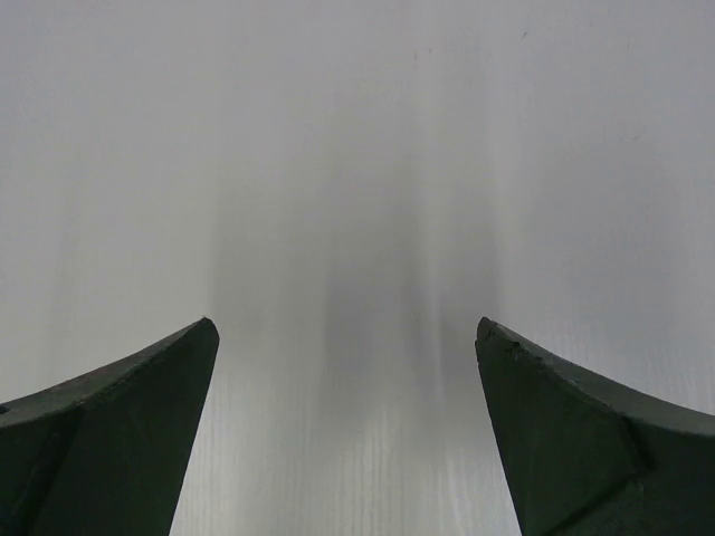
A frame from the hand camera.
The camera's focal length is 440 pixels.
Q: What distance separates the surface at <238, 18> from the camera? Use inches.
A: about 11.1 inches
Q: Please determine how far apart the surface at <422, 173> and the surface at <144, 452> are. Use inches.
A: about 7.3 inches
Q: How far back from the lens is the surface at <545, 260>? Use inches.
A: about 8.4 inches
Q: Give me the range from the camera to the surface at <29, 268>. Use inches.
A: about 11.1 inches
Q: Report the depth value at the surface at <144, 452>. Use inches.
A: about 3.8 inches
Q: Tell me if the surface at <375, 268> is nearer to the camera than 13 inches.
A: yes
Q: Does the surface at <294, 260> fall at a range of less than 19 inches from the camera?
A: yes
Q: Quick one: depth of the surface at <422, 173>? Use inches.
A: about 9.3 inches
